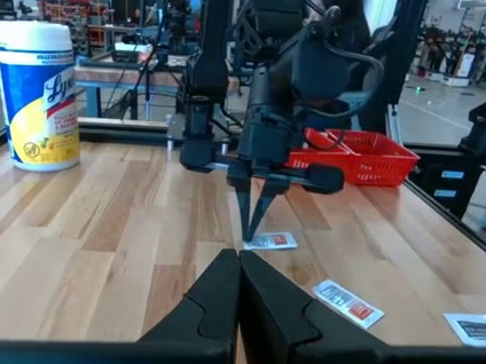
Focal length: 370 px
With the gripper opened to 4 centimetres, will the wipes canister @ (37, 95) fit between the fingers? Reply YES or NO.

NO.

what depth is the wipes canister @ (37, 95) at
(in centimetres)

Approx. 53.3 centimetres.

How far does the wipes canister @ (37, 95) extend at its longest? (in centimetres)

Approx. 21.4 centimetres.

